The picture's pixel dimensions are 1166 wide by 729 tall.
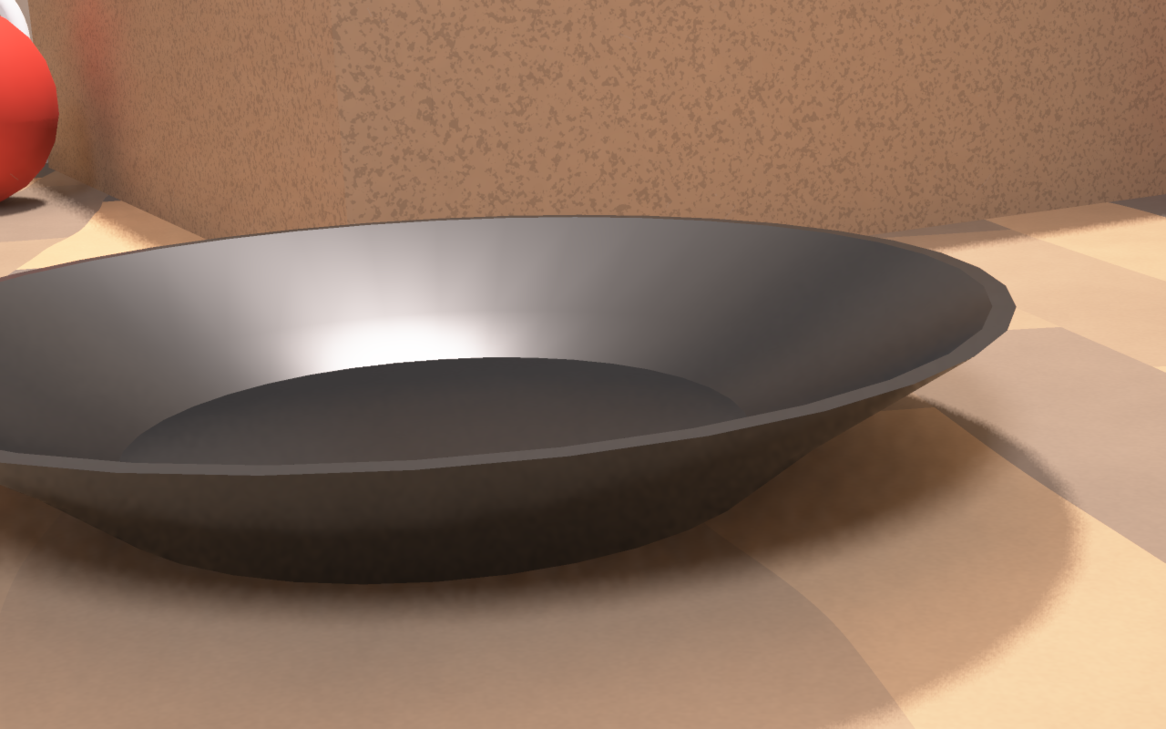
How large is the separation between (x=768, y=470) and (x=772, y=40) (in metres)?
0.220

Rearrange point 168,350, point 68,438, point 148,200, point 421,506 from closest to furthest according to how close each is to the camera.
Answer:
1. point 421,506
2. point 68,438
3. point 168,350
4. point 148,200

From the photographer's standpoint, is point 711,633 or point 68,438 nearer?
point 711,633

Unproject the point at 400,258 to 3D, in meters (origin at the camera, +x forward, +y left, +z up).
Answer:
(0.280, 0.035, 0.020)

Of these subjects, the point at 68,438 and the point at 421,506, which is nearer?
the point at 421,506

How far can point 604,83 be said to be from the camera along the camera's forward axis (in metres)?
0.350

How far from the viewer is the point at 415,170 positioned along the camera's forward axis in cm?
33.1

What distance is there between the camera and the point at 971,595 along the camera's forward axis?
0.161 metres

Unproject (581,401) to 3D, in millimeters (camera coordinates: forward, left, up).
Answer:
(230, 0, -6)

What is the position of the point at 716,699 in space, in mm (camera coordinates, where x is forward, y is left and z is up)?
(140, -13, -32)

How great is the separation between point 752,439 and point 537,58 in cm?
20.9

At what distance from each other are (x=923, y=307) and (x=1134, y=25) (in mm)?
261

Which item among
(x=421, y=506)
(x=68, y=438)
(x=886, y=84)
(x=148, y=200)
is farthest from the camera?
(x=148, y=200)

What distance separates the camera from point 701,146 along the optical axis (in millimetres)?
367

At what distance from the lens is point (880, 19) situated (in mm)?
386

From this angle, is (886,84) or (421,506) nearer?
(421,506)

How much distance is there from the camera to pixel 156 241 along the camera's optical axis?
43.9cm

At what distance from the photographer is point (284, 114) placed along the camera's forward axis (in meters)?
0.354

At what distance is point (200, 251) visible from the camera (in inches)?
10.62

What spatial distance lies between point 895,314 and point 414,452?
7.4 cm

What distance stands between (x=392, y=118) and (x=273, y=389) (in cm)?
10.1

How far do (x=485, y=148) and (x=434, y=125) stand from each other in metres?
0.014

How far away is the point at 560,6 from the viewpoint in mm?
341
